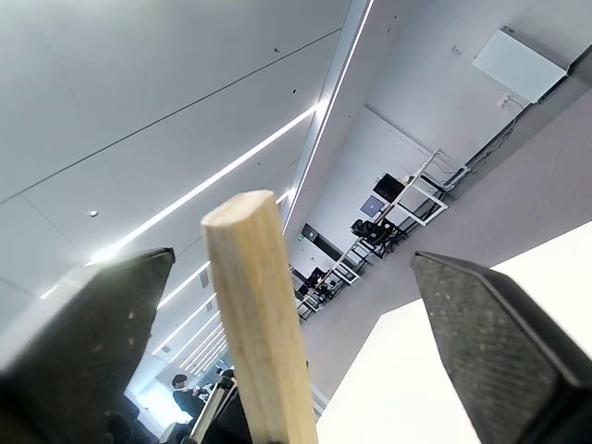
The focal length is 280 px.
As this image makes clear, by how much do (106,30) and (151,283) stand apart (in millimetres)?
2111

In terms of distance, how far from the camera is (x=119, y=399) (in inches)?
2.65

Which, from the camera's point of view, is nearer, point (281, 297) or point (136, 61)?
point (281, 297)

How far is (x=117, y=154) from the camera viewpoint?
2.07m

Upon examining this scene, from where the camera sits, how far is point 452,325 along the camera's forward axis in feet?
0.25

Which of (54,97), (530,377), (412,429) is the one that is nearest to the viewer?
(530,377)

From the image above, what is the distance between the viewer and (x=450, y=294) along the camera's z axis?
75 mm

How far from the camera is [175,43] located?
6.131ft

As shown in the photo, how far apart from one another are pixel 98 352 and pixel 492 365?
8.7 centimetres

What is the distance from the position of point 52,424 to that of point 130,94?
7.606 ft

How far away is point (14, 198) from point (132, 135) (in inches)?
32.48

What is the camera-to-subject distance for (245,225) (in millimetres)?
64

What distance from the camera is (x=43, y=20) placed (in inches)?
51.12

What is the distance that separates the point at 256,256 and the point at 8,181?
92.00 inches

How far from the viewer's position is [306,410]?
89 mm

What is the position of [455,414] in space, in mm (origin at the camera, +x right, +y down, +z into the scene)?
(190, 214, 334)

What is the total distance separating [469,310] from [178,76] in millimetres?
2466

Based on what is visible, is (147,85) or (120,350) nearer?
(120,350)

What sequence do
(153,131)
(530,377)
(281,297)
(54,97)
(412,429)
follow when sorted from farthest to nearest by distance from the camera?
(153,131), (54,97), (412,429), (281,297), (530,377)

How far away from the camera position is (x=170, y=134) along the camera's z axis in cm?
231.9

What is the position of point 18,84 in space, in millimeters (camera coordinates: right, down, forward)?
(-1410, -770, 1390)

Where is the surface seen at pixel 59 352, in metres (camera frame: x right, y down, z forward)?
(-0.045, 0.022, 0.053)
